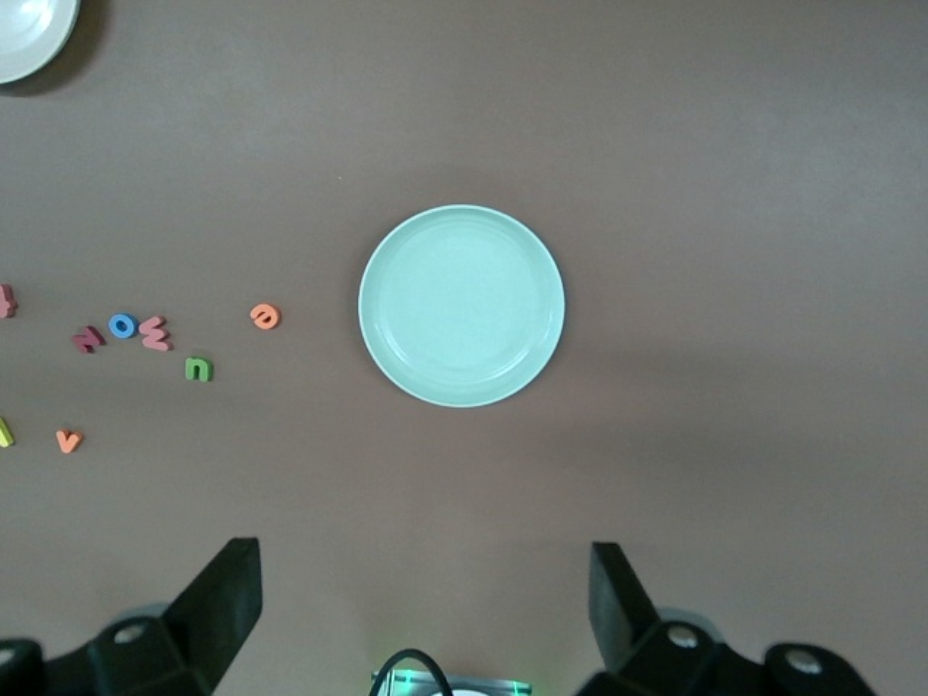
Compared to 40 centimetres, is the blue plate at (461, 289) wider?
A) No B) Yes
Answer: A
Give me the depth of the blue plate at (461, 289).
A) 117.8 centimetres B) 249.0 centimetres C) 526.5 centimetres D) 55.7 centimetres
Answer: D
